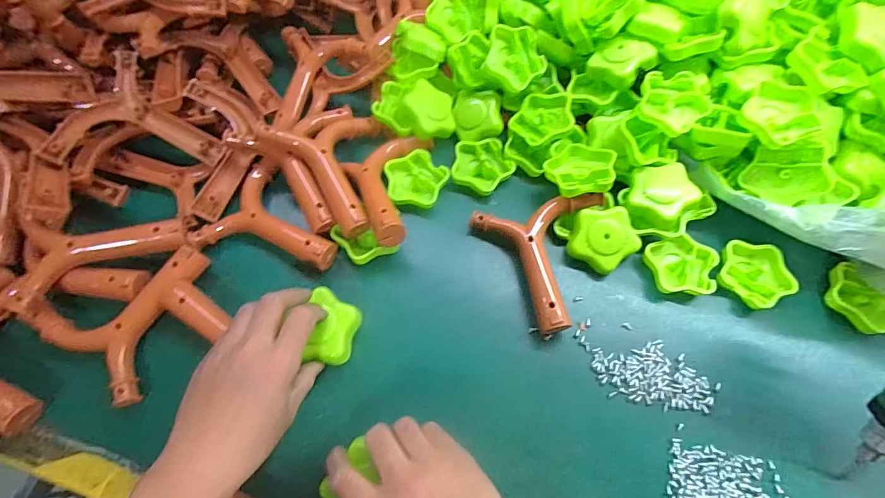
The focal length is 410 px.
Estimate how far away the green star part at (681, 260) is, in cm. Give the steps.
Endpoints: (642, 258), (720, 258)
True size ≈ 8.0 cm
Apparent size = 720 − 642 = 78 px
Distance = focal length × true size ÷ apparent size = 410 × 8.0 ÷ 78 = 42.1 cm
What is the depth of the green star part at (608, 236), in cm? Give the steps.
Endpoints: (566, 242), (642, 242)
True size ≈ 7.7 cm
Apparent size = 642 − 566 = 76 px
Distance = focal length × true size ÷ apparent size = 410 × 7.7 ÷ 76 = 41.5 cm
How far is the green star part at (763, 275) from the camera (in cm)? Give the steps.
Endpoints: (717, 281), (798, 281)
True size ≈ 8.2 cm
Apparent size = 798 − 717 = 81 px
Distance = focal length × true size ÷ apparent size = 410 × 8.2 ÷ 81 = 41.5 cm
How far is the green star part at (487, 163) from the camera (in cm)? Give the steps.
Endpoints: (450, 167), (516, 167)
True size ≈ 7.4 cm
Apparent size = 516 − 450 = 66 px
Distance = focal length × true size ÷ apparent size = 410 × 7.4 ÷ 66 = 46.0 cm
